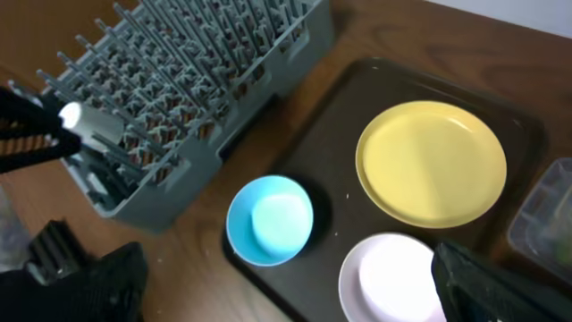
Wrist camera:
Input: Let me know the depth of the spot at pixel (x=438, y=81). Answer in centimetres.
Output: 44.8 cm
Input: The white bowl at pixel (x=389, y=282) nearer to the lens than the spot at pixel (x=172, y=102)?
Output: yes
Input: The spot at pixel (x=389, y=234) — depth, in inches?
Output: 13.3 in
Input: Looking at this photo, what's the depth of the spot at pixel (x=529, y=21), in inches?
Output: 17.4 in
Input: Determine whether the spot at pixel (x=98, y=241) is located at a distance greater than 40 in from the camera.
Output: no
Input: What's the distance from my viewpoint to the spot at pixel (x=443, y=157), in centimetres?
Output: 40.0 cm
